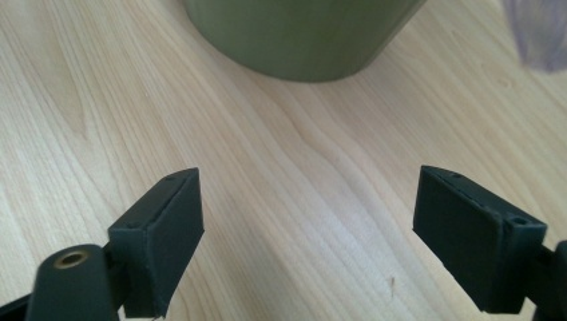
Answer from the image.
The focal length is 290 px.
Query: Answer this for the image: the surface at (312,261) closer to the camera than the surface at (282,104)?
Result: yes
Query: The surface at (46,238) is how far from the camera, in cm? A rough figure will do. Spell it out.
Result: thirteen centimetres
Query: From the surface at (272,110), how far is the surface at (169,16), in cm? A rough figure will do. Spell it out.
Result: nine centimetres
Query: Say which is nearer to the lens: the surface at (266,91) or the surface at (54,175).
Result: the surface at (54,175)
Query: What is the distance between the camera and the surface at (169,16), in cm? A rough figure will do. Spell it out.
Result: nineteen centimetres
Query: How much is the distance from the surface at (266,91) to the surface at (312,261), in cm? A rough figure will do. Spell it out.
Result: eleven centimetres
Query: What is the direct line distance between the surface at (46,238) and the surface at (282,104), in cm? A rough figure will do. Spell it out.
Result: fourteen centimetres
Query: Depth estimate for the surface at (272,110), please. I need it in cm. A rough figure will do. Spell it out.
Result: eighteen centimetres
